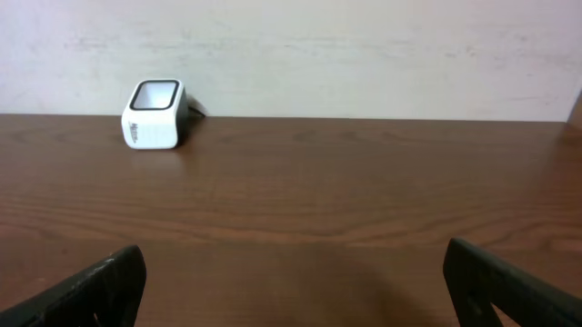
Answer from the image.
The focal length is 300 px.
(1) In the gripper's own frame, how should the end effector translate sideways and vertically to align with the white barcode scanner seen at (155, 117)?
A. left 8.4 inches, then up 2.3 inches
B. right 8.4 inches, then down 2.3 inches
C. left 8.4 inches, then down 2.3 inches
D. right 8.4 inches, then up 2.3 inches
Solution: C. left 8.4 inches, then down 2.3 inches
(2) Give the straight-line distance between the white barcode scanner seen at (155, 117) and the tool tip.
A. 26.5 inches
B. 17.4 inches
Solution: B. 17.4 inches
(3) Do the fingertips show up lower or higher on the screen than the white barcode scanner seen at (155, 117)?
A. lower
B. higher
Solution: A. lower
